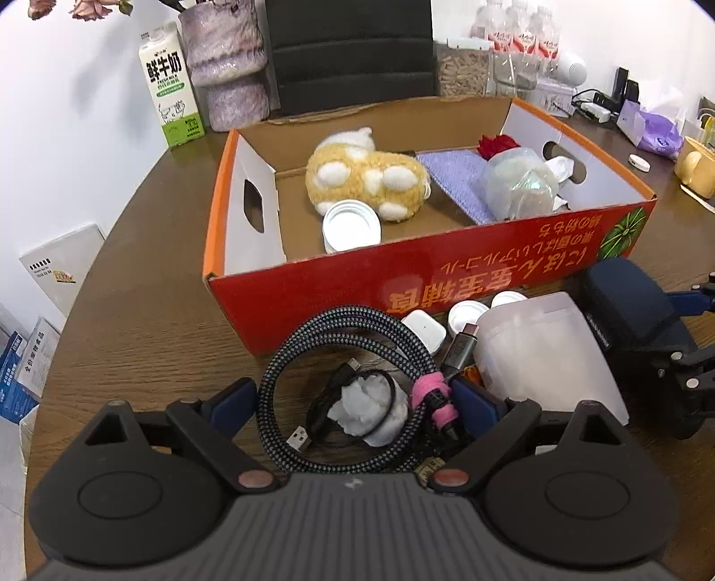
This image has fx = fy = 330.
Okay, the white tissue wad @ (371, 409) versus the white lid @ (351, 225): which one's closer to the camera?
white tissue wad
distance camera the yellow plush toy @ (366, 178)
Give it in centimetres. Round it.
25
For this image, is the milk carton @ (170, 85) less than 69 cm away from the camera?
Yes
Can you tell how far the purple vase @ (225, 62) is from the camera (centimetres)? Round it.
39
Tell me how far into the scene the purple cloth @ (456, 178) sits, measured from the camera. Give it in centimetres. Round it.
26
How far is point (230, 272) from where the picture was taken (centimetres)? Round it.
16
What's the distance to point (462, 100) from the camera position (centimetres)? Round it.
32
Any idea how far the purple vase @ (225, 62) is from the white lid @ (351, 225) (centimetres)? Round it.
40
